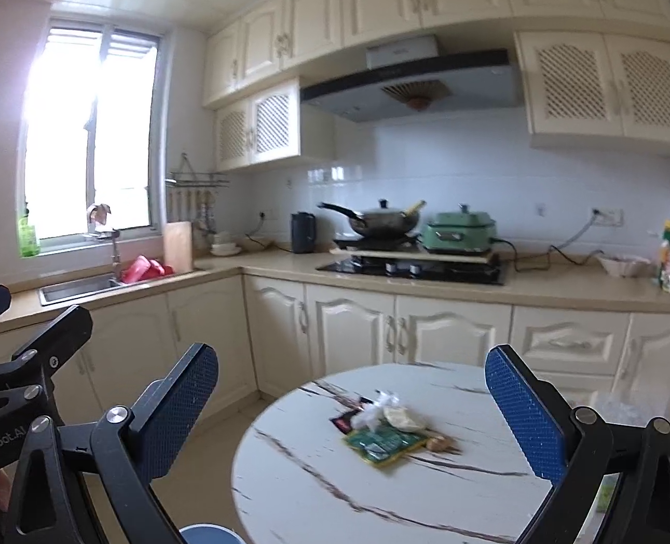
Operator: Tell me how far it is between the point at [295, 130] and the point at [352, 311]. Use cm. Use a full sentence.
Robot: The distance separating the point at [295, 130] and the point at [352, 311] is roughly 101.6 centimeters.
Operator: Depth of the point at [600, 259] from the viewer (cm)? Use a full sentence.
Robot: The camera is separated from the point at [600, 259] by 103.4 centimeters.
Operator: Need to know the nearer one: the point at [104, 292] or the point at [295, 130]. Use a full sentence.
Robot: Of the point at [295, 130] and the point at [104, 292], the one nearer the lens is the point at [104, 292].
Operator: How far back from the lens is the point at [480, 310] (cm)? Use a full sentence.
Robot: Looking through the camera, the point at [480, 310] is about 96.7 centimeters away.
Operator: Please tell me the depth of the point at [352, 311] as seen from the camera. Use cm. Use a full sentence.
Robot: From where the picture was taken, the point at [352, 311] is about 125.9 centimeters away.
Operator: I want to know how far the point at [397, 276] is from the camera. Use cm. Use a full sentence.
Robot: The depth of the point at [397, 276] is 121.7 centimeters.
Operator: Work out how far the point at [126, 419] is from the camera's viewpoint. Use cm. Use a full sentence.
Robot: The distance from the camera to the point at [126, 419] is 6.6 centimeters.
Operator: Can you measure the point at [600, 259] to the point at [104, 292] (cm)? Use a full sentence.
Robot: The real-world distance between the point at [600, 259] and the point at [104, 292] is approximately 208.2 centimeters.
